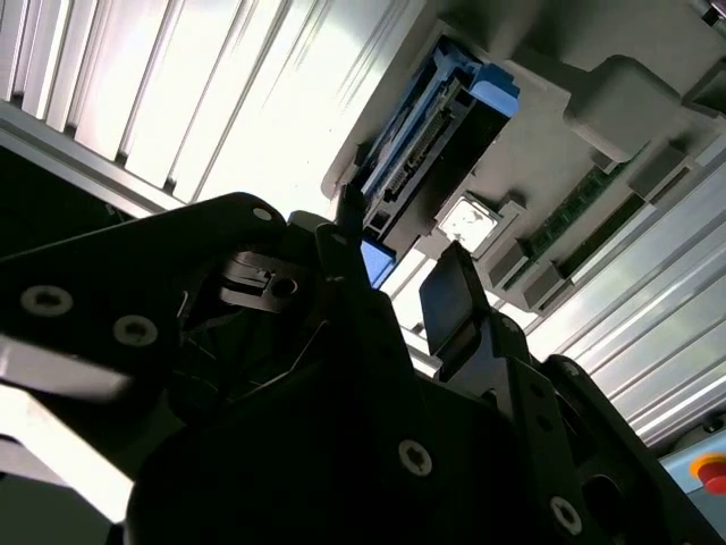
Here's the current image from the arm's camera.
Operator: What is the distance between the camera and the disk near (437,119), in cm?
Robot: Around 16.1 centimeters.
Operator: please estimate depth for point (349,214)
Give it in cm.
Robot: It's about 13.6 centimeters away.
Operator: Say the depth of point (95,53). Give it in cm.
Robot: I'd say 30.2 centimeters.
